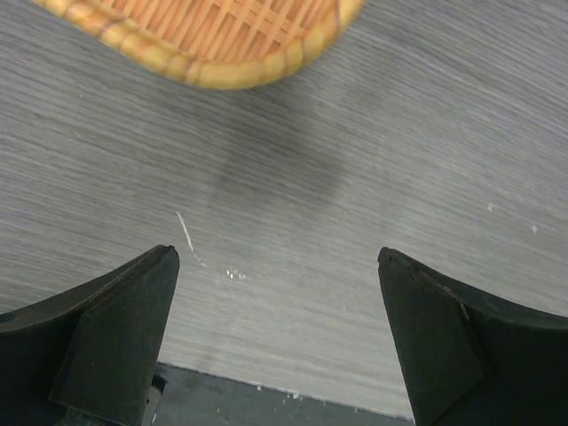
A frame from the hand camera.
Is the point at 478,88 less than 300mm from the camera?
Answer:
yes
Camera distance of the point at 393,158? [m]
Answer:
~0.177m
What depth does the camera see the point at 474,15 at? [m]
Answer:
~0.152m
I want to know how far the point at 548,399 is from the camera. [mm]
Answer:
~60mm
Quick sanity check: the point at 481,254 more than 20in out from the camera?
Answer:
no
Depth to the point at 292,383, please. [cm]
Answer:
~24.2cm
